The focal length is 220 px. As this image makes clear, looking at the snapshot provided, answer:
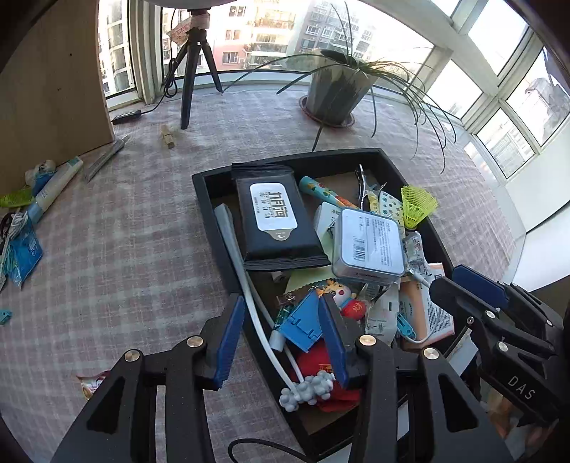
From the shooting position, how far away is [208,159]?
30.6cm

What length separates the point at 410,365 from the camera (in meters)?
0.062

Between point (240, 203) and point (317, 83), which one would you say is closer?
point (240, 203)

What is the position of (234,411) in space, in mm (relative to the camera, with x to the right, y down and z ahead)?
(-51, 184, 181)

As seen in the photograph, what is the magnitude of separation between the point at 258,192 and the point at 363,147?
0.299 metres

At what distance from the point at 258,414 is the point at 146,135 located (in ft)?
1.483

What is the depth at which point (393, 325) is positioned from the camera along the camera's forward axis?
0.199 m

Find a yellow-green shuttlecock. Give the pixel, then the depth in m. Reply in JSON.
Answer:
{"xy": [417, 207], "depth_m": 0.297}

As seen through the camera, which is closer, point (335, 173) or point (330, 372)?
point (330, 372)

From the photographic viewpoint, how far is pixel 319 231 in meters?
0.249

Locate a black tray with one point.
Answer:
(214,199)

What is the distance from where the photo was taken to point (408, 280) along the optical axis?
24.2cm

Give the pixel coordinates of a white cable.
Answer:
(258, 324)

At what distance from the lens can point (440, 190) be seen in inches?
16.84

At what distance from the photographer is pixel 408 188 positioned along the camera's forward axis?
0.968ft

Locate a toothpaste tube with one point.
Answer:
(53, 189)

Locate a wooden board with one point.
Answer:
(50, 89)

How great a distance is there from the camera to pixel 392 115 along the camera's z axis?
0.532 meters

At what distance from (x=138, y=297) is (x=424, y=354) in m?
0.264

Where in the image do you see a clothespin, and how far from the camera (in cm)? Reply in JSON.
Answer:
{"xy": [167, 137], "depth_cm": 29.7}

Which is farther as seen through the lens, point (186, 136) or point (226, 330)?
point (186, 136)

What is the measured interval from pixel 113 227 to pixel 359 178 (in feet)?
1.211

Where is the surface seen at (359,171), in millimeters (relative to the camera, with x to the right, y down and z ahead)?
(124, -111, 320)
